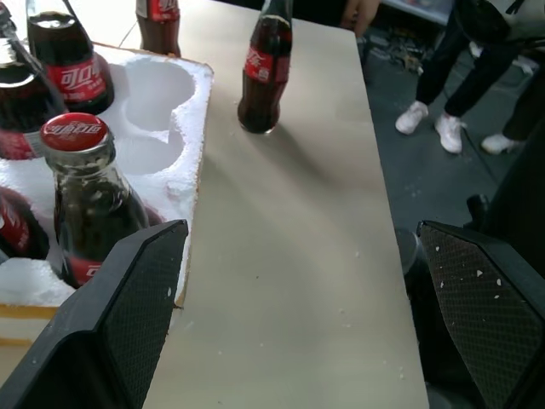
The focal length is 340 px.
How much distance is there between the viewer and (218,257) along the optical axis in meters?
0.304

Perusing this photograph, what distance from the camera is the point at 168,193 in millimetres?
226

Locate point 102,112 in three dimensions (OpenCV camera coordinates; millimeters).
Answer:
(-148, -82, 291)

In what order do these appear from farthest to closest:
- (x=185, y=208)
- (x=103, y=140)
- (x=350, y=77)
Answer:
(x=350, y=77) > (x=185, y=208) > (x=103, y=140)

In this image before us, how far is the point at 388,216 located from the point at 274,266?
0.494 feet

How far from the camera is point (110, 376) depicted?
0.197ft

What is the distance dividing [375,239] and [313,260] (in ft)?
0.255

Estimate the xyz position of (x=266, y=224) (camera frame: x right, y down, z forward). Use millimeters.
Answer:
(-6, 19, 338)

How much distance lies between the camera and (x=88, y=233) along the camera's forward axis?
0.164m

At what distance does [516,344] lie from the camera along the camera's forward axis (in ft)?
0.207

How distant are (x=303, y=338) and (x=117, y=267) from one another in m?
0.236

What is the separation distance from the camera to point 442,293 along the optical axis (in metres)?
0.090

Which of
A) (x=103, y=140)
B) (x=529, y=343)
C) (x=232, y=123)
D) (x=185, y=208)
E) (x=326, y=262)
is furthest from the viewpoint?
(x=232, y=123)

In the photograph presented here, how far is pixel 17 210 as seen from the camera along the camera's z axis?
7.83 inches

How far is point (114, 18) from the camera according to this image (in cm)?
48.7

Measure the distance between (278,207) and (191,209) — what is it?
5.60 inches

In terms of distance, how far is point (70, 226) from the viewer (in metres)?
0.161

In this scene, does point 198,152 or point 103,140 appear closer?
point 103,140

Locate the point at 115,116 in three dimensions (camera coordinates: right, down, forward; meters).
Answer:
(-0.139, -0.079, 0.293)

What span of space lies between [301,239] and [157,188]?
0.157 m

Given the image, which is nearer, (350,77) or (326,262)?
(326,262)

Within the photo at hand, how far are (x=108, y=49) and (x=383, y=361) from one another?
0.364 metres

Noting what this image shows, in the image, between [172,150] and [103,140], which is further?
[172,150]
